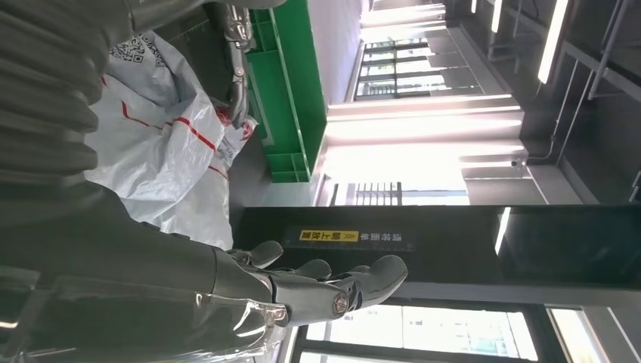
Q: Please report the distance between the lens and the spot at pixel (500, 252). Give it in centimetres. Roughly is fine.
A: Approx. 41 cm
Q: Find the real distance, not the image one, between the spot at pixel (413, 239) and the spot at pixel (500, 252). Give it in centimetres. Roughly is fine.
A: Approx. 11 cm
Q: Has the spot at pixel (292, 162) got more than 100 cm of space between it and the camera? Return a boolean.
A: False
Q: distance camera the spot at pixel (537, 270)
Give it in centimetres. Roughly is fine.
A: Approx. 39 cm
